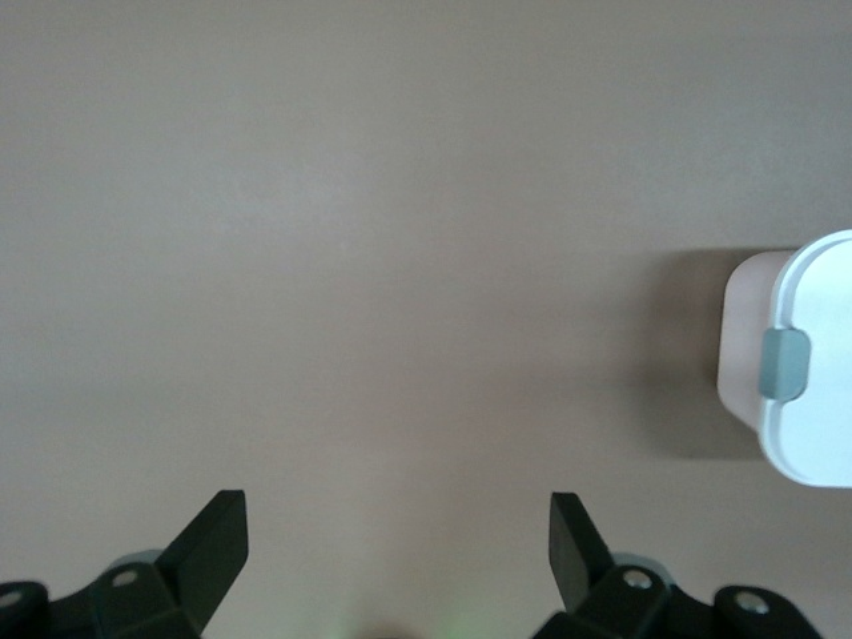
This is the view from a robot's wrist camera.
The lid lies ahead of the gripper tips, along the gripper axis, by 29 centimeters.
The gripper is lined up with the lid once it moves 34 centimeters right and 0 centimeters up.
